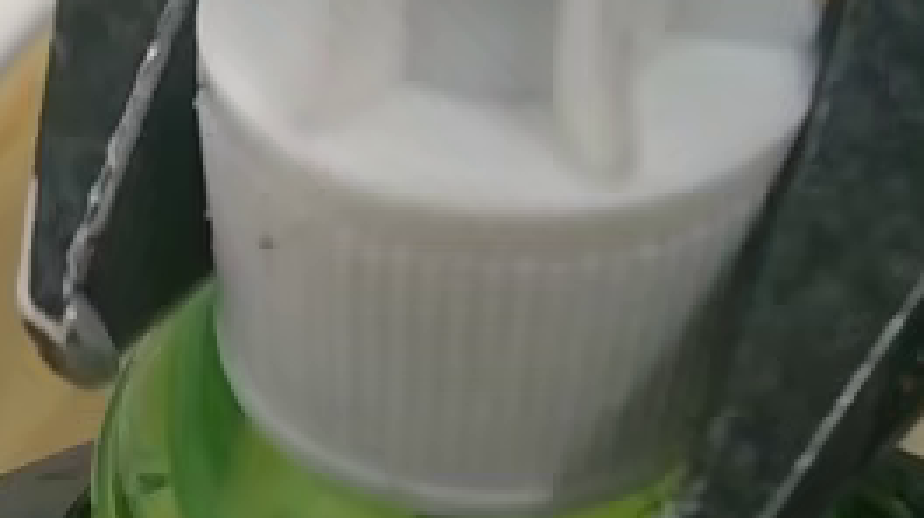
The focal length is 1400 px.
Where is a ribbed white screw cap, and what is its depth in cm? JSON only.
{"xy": [512, 309], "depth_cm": 5.3}
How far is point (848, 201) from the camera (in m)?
0.059
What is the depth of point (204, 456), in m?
0.069
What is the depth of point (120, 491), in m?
0.072
